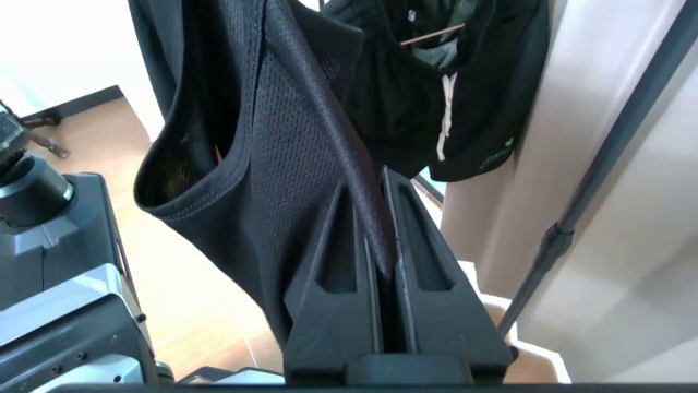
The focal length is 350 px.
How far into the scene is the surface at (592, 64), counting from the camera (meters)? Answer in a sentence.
It's roughly 0.566 m from the lens.
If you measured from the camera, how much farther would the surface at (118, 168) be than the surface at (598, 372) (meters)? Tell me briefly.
Close to 1.006 m.
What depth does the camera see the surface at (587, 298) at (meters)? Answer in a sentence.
Its depth is about 0.808 m.
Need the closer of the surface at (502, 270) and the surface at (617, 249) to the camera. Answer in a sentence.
That would be the surface at (617, 249).
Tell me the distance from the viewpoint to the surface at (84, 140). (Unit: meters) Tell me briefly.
Depth: 2.050 m.
